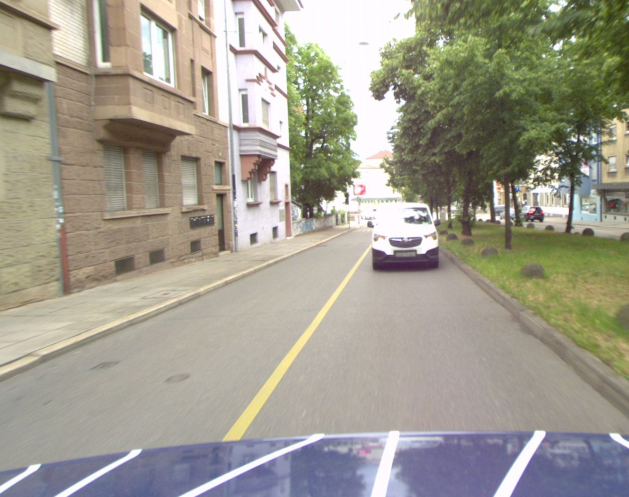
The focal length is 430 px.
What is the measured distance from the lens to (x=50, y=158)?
939 centimetres

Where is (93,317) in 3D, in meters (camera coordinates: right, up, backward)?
(-3.72, -1.15, -8.40)

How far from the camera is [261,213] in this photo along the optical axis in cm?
2205

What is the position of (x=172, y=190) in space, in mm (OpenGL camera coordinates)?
(-4122, 1768, -13708)

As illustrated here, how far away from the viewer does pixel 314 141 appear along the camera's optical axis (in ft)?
126

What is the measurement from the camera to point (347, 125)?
35864 mm

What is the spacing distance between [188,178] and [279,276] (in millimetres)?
5146

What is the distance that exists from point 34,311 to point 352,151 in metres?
33.2

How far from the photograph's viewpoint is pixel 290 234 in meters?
27.9

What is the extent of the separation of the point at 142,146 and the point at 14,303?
16.1 feet

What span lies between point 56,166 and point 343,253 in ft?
35.3

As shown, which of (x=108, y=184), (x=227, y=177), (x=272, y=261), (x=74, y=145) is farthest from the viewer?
(x=227, y=177)

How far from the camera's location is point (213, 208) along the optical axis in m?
16.5

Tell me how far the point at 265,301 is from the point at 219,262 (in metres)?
7.27

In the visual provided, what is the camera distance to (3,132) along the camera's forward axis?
8.37 meters

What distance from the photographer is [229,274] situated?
13100 millimetres

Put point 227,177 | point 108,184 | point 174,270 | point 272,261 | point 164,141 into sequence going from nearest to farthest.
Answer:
point 108,184 → point 164,141 → point 174,270 → point 272,261 → point 227,177

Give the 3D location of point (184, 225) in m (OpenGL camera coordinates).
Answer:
(-3.96, 0.77, -14.50)

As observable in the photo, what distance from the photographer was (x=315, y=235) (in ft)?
103

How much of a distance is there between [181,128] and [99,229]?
3546 mm

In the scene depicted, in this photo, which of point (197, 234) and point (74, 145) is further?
point (197, 234)

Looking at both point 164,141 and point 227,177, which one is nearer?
point 164,141

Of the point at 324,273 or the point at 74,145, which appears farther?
the point at 324,273
